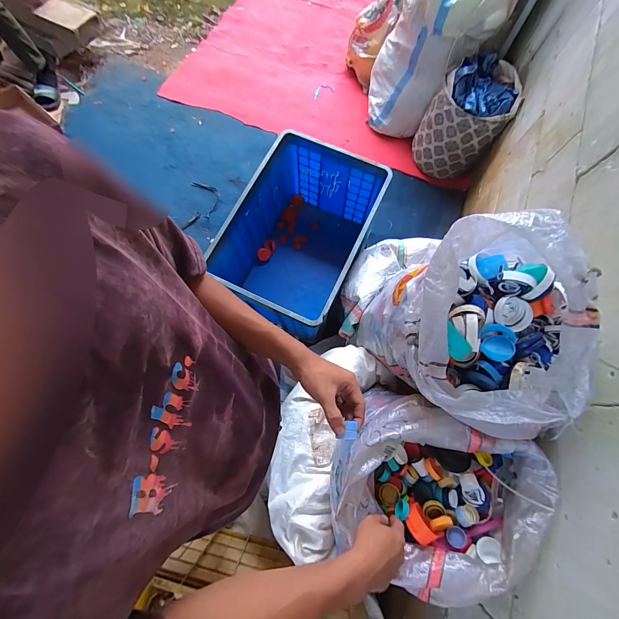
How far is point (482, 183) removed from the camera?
1562mm

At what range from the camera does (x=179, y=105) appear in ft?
6.483

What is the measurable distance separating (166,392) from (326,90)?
2.395 m

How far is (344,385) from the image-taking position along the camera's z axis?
46.8 centimetres

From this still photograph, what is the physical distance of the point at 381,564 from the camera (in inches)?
16.89

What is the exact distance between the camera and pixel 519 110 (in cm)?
139.2

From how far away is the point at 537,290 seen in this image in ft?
1.877

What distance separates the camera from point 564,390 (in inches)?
19.61

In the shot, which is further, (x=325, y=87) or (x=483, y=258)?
(x=325, y=87)

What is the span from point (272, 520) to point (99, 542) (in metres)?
0.671

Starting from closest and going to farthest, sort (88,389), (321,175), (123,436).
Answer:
(88,389) → (123,436) → (321,175)

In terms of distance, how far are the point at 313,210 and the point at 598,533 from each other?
4.405 feet

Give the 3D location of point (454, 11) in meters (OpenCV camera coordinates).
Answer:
(0.592, -1.221, 1.250)

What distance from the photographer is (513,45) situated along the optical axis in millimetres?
1643

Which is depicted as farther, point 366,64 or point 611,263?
point 366,64

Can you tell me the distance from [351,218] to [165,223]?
1.126 m

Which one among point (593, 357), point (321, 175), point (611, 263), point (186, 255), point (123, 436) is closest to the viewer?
point (123, 436)

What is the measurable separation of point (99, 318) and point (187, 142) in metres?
2.109

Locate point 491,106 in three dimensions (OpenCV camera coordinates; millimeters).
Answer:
(844, -942, 1420)

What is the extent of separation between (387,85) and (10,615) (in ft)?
7.229

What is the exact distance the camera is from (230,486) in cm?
41.3

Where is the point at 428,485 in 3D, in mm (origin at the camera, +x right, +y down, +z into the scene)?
(233, 345, 598)

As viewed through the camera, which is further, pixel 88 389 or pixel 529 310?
pixel 529 310
